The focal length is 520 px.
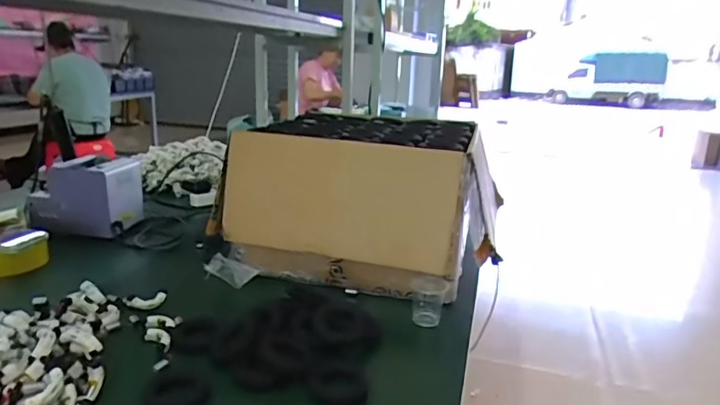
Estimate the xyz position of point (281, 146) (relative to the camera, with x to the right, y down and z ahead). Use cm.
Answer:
(-11.5, -8.2, 76.5)

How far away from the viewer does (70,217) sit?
1.029 m

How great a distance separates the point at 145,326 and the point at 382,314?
1.126 feet

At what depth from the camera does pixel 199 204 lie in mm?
1248

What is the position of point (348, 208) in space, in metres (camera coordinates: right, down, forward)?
(-0.016, 0.009, 0.764)

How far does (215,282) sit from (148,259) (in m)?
0.160

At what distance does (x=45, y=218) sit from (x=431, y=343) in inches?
31.33

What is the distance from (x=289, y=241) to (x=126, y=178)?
0.422m

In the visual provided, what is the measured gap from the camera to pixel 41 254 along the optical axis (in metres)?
0.911

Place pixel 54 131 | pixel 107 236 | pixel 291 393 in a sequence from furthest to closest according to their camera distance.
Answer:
pixel 54 131 > pixel 107 236 > pixel 291 393

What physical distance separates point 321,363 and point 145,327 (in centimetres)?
26.2

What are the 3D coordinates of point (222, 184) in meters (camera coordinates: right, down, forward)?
(-0.226, -0.030, 0.855)

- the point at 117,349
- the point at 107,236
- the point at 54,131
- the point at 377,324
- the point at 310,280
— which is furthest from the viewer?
the point at 54,131

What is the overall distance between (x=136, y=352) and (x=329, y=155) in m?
0.359

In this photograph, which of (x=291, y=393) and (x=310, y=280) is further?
(x=310, y=280)

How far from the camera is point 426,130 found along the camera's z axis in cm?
96.5

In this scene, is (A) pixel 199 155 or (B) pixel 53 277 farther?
(A) pixel 199 155

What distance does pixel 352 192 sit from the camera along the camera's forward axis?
74.8cm

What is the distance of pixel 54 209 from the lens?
40.25 inches

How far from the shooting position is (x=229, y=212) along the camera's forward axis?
0.814 metres

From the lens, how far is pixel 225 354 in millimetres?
649

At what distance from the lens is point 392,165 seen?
28.61 inches

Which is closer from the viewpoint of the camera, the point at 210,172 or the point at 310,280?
the point at 310,280
